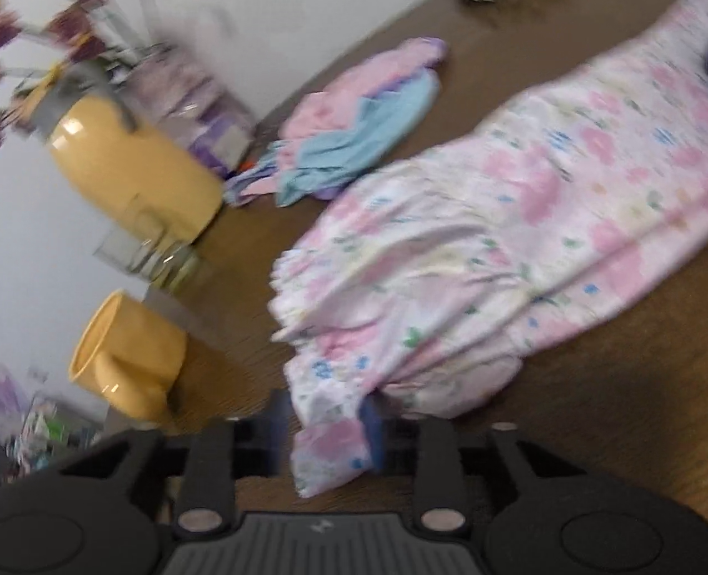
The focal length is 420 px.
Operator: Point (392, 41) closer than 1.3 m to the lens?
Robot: Yes
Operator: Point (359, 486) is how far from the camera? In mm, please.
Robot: 165 mm
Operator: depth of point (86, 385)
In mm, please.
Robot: 283 mm
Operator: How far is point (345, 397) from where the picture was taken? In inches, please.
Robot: 6.0 in
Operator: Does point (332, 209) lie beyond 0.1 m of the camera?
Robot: Yes
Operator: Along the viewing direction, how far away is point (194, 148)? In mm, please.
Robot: 569 mm
